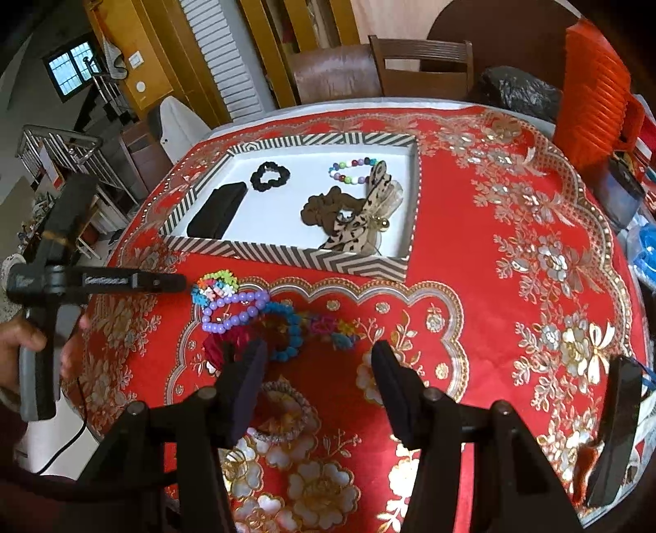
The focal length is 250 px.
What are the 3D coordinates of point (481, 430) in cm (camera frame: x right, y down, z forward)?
(5.6, 5.1, 6.0)

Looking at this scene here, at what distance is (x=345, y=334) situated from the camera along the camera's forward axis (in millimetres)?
204

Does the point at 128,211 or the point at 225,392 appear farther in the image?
the point at 128,211

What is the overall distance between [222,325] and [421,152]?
365 mm

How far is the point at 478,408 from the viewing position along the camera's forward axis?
68mm

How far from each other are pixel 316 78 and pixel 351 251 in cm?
100.3

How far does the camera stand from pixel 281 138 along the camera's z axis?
371 millimetres

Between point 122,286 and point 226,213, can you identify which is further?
point 226,213

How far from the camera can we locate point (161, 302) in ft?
0.93

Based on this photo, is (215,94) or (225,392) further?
(215,94)

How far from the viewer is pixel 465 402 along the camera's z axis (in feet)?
0.50

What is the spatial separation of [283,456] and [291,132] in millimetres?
542

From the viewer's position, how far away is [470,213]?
0.814 feet

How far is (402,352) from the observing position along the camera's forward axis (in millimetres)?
190

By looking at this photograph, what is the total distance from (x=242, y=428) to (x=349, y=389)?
12.5 cm

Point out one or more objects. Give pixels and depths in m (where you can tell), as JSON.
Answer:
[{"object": "multicoloured scrunchie", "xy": [215, 287], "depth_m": 0.248}, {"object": "leopard-print bow", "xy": [361, 224], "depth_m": 0.237}, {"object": "red plastic pitcher", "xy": [595, 94]}, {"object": "purple bead bracelet", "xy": [234, 310]}, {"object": "multicoloured bead bracelet", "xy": [355, 170]}, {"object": "black bag", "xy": [517, 92]}]

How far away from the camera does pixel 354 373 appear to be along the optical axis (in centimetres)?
19.0

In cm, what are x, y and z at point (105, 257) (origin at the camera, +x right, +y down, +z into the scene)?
(-219.2, -23.5, 190.4)
